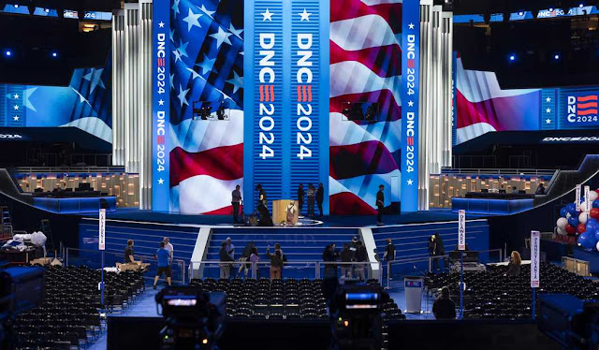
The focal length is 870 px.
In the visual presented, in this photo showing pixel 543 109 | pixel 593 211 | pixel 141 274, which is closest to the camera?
pixel 141 274

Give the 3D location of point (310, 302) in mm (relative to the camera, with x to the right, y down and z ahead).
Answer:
(224, 2660, 18172)

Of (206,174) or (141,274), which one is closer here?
(141,274)

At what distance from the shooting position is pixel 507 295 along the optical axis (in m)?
19.2

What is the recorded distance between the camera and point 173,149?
35.5 meters

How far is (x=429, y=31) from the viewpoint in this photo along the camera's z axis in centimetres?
3850

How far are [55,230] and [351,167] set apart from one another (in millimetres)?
11748

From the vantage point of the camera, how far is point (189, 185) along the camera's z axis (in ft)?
116

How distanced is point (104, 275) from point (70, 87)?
26260mm

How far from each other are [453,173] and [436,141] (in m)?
4.15

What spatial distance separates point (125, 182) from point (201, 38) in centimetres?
945

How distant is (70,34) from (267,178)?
19.2 meters

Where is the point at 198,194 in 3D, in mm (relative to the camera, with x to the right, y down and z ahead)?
(-4045, 771, 35094)

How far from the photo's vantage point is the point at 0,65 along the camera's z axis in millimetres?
45750

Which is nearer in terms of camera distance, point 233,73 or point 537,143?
point 233,73

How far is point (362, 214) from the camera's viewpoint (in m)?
35.3

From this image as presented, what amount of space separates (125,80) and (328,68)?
32.1ft

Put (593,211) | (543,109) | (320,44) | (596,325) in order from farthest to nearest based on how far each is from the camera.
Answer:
1. (543,109)
2. (320,44)
3. (593,211)
4. (596,325)

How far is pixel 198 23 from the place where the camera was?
1359 inches

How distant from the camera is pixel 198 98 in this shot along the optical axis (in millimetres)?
34500

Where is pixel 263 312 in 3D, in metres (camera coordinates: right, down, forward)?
(-0.75, 2.86, 18.20)

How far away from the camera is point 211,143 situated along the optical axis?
34.8m

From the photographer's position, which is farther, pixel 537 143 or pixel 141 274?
pixel 537 143
